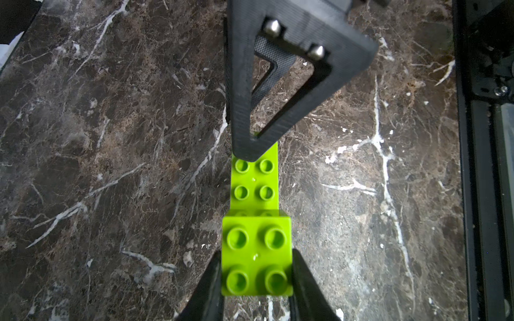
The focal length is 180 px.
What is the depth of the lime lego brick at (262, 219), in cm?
8.3
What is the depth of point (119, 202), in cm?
24.0
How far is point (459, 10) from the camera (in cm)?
30.5
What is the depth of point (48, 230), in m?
0.23
